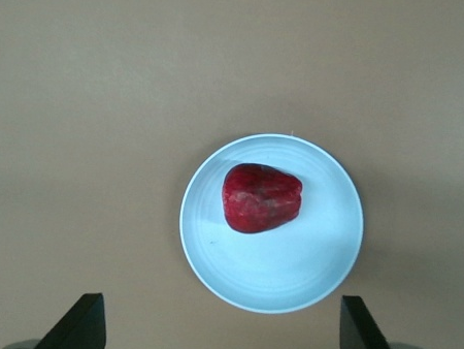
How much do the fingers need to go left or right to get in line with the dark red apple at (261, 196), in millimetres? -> 22 millimetres right
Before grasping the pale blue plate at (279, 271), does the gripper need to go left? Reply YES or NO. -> NO
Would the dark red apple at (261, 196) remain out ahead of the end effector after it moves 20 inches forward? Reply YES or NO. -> NO
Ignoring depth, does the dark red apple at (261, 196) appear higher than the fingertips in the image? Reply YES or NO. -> YES
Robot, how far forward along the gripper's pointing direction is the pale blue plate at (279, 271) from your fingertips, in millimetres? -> 285 millimetres
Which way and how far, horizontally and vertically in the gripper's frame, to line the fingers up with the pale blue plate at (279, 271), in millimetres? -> 47 millimetres right, 81 millimetres down
